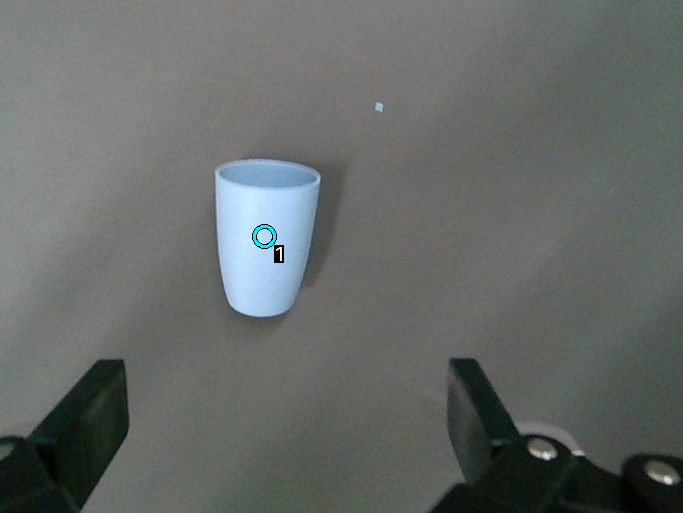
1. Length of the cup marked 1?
Approximately 5.0 in
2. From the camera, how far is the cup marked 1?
Approximately 15.8 in
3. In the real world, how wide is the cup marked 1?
Approximately 2.9 in
